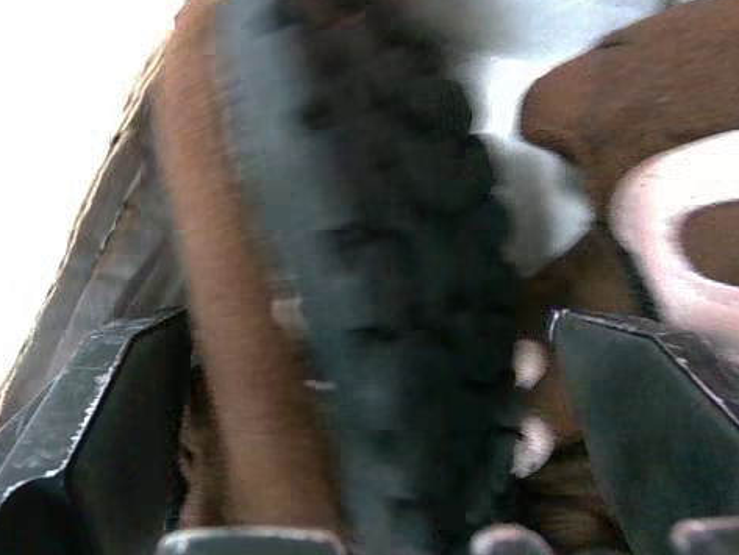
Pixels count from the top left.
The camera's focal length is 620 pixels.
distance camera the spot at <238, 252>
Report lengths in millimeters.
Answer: about 79 mm
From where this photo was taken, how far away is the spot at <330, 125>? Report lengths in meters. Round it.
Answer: about 0.08 m
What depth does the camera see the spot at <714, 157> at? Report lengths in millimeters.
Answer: about 118 mm
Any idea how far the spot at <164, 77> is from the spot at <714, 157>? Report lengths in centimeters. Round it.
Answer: about 10 cm
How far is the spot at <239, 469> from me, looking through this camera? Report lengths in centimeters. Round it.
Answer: about 8 cm
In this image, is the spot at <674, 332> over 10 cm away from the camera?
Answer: no
